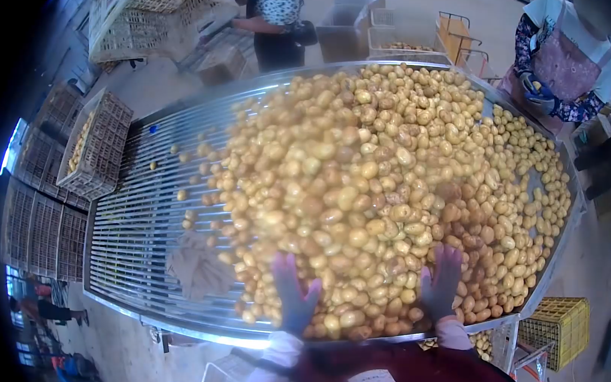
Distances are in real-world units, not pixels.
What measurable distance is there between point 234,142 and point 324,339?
0.685m

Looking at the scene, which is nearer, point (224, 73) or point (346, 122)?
point (346, 122)

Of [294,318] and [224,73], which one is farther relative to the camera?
[224,73]

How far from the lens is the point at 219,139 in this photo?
798 mm

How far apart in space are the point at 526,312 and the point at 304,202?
68.3cm

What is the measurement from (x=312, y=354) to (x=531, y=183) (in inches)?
35.33

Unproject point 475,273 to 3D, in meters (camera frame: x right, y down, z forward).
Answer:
(0.430, 0.207, 0.446)

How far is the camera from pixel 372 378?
227 millimetres

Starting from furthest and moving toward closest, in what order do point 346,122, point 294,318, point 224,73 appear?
1. point 224,73
2. point 346,122
3. point 294,318

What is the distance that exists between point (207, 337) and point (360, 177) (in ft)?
2.023

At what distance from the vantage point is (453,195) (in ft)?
1.623

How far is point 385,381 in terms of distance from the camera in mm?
217

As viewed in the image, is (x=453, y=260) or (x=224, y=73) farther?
(x=224, y=73)

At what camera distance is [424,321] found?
45.3cm

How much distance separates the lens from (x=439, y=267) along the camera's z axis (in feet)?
1.456

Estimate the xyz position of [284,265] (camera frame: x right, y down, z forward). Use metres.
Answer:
(-0.046, 0.157, 0.475)

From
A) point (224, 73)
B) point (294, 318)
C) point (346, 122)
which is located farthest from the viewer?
point (224, 73)

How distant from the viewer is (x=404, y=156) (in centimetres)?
50.3

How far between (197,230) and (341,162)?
1.707 ft

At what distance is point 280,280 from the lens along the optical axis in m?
0.481

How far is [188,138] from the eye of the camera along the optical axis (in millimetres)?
862

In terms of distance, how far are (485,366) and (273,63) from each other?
1.367 metres

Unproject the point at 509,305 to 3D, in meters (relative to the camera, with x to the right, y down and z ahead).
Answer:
(0.546, 0.305, 0.385)
